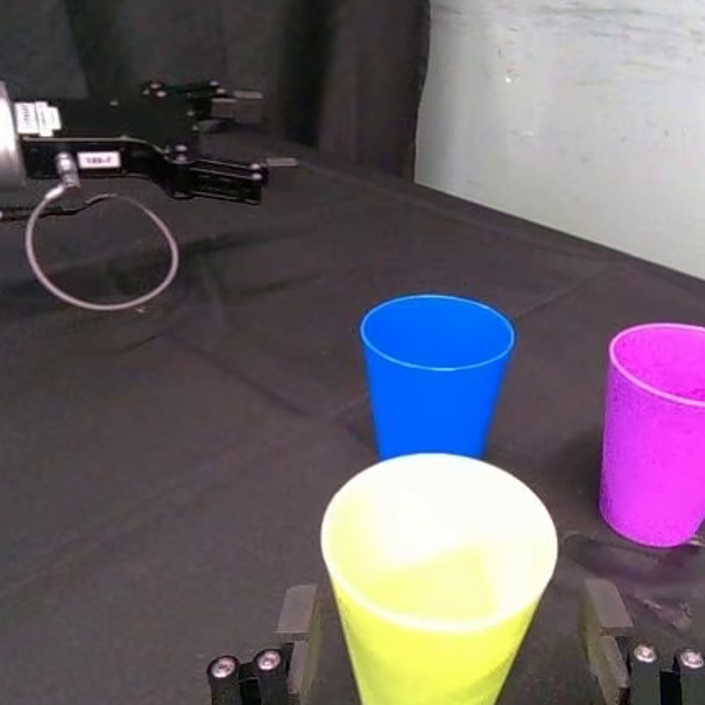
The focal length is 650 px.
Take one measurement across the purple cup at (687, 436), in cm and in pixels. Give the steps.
True size: about 9.4 cm
Edge pixels: (678, 543), (698, 327)
Size in the image = sqrt((698 - 678)^2 + (543 - 327)^2) = 217 px
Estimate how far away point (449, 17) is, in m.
0.913
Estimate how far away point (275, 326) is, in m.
0.434
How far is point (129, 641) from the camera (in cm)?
23.6
